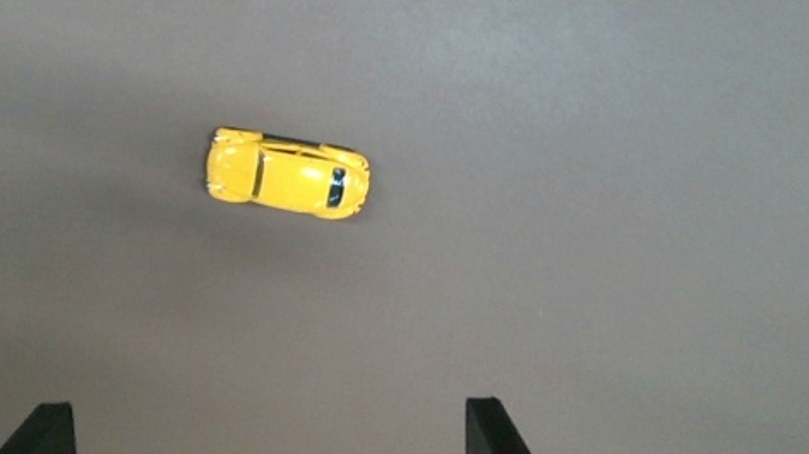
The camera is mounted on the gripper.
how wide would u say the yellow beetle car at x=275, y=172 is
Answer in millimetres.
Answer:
Just about 43 millimetres.
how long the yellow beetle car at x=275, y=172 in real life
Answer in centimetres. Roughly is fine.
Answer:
10 centimetres, roughly.
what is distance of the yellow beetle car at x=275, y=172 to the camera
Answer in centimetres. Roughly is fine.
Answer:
Looks like 41 centimetres.
